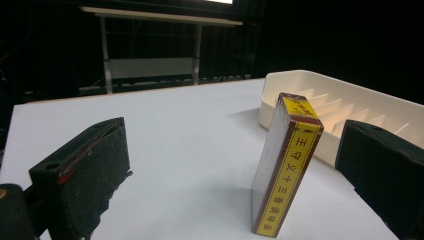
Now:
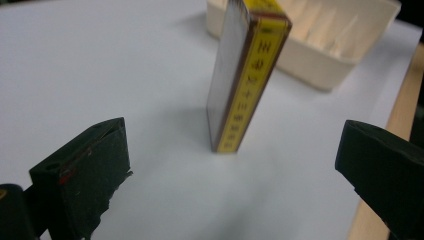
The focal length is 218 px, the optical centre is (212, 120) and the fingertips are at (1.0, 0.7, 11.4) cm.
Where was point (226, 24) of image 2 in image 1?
[273, 121]
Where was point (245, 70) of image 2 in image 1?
[285, 158]
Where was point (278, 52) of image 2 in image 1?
[313, 147]
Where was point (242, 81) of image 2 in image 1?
[283, 167]
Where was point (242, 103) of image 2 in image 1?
[283, 187]
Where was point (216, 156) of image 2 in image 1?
[255, 235]
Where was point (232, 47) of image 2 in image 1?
[276, 139]
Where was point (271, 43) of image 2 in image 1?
[307, 140]
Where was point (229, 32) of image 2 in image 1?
[275, 128]
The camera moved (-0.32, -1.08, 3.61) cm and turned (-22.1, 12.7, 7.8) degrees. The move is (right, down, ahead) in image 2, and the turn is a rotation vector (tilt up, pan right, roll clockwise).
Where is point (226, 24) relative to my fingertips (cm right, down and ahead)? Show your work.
Same point in image 1: (273, 121)
Lens distortion: small
Corrected for the turn = (273, 121) rotated by (22.1, -12.7, -7.8) degrees = (219, 29)
Parallax in x = 219 − 226 = -7 px, too small to triangulate
Depth by eye ≈ 15.8 cm
Right of the camera = (x − centre x) × depth ÷ focal length = (226 − 212) × 15.8 ÷ 218 = 1.0 cm
Down from the camera = (y − centre y) × depth ÷ focal length = (24 − 120) × 15.8 ÷ 218 = -7.0 cm
Offset = (right, down, depth) − fingertips = (1.0, -7.0, 15.8) − (1.0, 0.7, 11.4) = (0.0, -7.7, 4.4) cm
Between the fingers? no
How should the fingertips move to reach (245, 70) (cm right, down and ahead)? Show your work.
Same point in image 1: (285, 158)
Lens distortion: small
Corrected for the turn = (285, 158) rotated by (22.1, -12.7, -7.8) degrees = (233, 66)
Parallax in x = 233 − 245 = -12 px
Pixels from centre = 233 − 212 = 21 px
Depth = (focal length × move right − pixels from centre × move ahead) ÷ parallax = (218 × (-0.32) − 21 × 3.61) ÷ (-12) = (-69.76 − 75.81) ÷ (-12) = -145.57 ÷ (-12) = 12.1 cm
Right of the camera = (x − centre x) × depth ÷ focal length = (245 − 212) × 12.1 ÷ 218 = 1.8 cm
Down from the camera = (y − centre y) × depth ÷ focal length = (70 − 120) × 12.1 ÷ 218 = -2.8 cm
Offset = (right, down, depth) − fingertips = (1.8, -2.8, 12.1) − (1.0, 0.7, 11.4) = (0.8, -3.5, 0.7) cm
Between the fingers? no
